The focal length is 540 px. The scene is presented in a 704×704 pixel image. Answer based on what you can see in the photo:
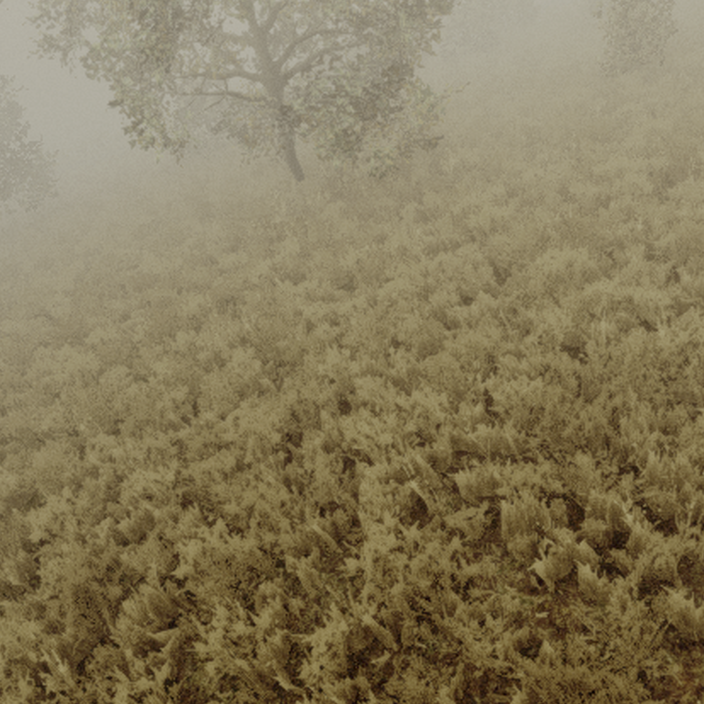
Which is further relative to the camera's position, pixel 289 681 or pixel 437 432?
pixel 437 432

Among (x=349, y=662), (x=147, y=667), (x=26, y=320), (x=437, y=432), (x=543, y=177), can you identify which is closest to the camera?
(x=349, y=662)

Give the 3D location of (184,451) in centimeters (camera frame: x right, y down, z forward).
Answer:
(-189, 109, 621)

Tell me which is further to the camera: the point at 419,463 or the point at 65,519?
the point at 65,519

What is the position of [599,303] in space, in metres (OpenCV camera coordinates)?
(2.47, -0.51, 5.50)

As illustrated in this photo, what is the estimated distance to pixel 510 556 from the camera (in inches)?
162

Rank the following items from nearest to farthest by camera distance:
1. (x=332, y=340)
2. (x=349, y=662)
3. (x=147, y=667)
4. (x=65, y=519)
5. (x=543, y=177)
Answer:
(x=349, y=662)
(x=147, y=667)
(x=65, y=519)
(x=332, y=340)
(x=543, y=177)

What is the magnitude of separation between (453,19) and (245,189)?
1499 cm

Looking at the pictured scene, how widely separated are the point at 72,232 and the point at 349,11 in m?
13.4

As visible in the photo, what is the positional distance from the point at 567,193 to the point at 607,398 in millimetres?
5263

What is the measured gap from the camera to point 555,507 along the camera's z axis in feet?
13.0

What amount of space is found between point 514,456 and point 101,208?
2032 cm

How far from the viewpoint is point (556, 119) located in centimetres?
1043

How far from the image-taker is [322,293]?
8.10 metres

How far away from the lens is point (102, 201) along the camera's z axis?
2153 centimetres

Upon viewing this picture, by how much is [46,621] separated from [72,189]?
28.8 meters

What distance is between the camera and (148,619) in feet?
14.2

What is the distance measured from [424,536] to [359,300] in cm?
377

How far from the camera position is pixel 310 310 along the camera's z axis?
7.46 metres

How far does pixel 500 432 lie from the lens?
4830 millimetres

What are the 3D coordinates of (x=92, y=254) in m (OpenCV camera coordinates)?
(-7.39, -2.82, 15.07)

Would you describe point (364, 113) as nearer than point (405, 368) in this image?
No

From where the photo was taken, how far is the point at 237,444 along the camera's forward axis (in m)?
5.68
